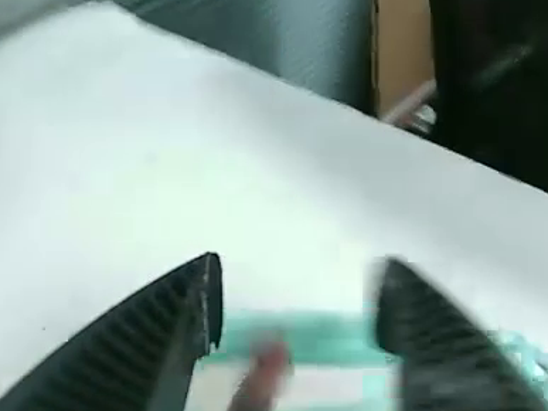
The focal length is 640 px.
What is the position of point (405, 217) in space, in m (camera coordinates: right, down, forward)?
(0.094, 0.008, 0.460)

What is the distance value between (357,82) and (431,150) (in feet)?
3.218

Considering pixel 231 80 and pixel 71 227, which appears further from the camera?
pixel 231 80

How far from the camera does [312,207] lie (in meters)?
0.470

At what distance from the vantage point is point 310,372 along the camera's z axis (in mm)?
380

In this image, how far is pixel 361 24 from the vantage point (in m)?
1.359

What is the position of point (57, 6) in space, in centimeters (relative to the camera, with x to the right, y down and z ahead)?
(-27.5, -25.2, 79.6)

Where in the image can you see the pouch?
(322, 335)

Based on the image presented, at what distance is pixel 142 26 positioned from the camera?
669mm

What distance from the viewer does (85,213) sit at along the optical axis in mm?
478

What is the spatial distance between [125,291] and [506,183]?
287 millimetres

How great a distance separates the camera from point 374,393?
37.0 cm

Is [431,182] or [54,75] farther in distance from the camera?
[54,75]

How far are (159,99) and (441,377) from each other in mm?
509

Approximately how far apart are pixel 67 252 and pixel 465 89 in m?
0.418

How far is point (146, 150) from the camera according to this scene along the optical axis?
52.5cm

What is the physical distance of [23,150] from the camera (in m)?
0.533

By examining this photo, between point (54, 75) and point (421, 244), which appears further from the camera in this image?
point (54, 75)

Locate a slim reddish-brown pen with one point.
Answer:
(257, 377)
